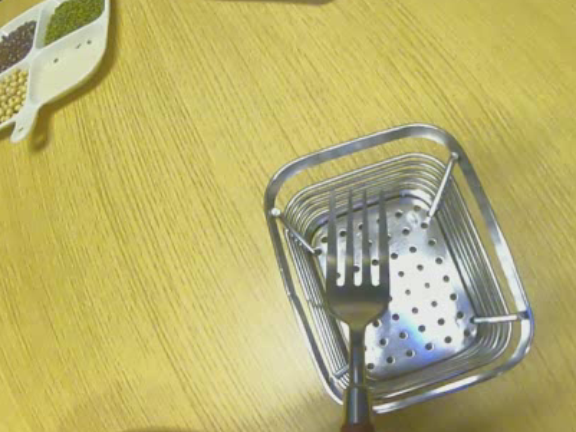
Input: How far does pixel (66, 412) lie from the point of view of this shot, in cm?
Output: 25.3 centimetres
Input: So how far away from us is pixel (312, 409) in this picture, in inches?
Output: 9.0 inches
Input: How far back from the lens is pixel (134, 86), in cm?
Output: 33.0 centimetres
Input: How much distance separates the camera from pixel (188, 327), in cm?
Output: 25.8 centimetres
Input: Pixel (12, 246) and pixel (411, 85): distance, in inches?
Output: 12.3 inches
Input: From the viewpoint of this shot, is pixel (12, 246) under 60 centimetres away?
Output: yes
